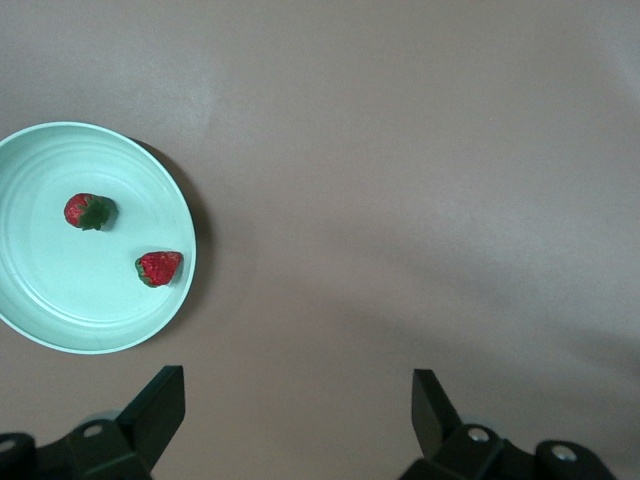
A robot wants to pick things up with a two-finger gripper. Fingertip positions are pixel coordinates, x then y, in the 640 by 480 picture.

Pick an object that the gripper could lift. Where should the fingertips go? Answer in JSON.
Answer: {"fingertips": [[89, 180], [104, 241]]}

